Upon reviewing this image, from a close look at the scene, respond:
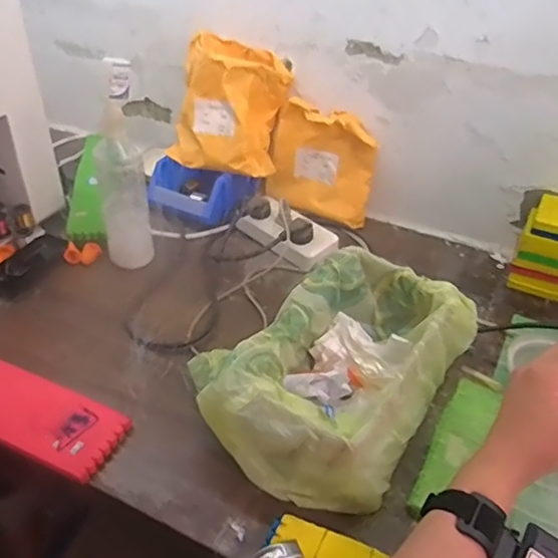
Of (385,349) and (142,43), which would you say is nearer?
(385,349)

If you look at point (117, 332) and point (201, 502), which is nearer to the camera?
point (201, 502)

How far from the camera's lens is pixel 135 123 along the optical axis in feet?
3.375

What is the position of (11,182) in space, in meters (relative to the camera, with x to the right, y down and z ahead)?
(-0.383, -0.139, 0.843)

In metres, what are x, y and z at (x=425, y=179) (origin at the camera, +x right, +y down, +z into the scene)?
(0.217, -0.148, 0.874)

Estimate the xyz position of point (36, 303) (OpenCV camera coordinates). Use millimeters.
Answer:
(-320, 32, 778)

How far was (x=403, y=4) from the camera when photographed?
0.760 m

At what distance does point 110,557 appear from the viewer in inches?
42.01

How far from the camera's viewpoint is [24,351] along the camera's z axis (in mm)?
702

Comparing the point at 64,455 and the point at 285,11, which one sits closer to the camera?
the point at 64,455

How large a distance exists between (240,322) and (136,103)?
1.672 ft

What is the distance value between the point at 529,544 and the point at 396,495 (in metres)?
0.131

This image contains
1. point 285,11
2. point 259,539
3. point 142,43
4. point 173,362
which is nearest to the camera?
point 259,539

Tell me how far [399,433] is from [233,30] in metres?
0.645

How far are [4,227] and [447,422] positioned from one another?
65.3 centimetres

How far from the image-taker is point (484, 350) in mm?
725

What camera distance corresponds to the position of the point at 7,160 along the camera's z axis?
0.821m

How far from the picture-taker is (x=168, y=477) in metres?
0.580

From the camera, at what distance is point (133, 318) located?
0.735 m

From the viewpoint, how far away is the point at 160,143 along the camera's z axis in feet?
3.402

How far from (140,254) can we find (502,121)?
516 mm

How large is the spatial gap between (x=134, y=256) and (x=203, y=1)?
403 millimetres

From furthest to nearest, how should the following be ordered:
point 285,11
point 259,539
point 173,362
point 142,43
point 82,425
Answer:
point 142,43 > point 285,11 > point 173,362 > point 82,425 > point 259,539
